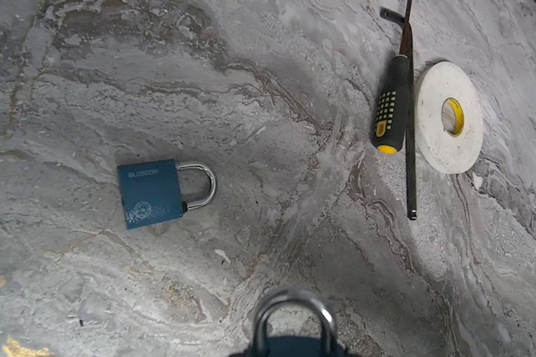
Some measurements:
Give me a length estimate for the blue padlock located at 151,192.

6.4 cm

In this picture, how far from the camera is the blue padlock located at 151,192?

22.7 cm

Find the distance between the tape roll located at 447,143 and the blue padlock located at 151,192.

31.6 cm

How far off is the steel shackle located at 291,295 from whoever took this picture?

8.6 cm

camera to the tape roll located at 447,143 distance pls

40.2 cm

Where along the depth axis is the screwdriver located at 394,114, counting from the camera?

33.7 cm

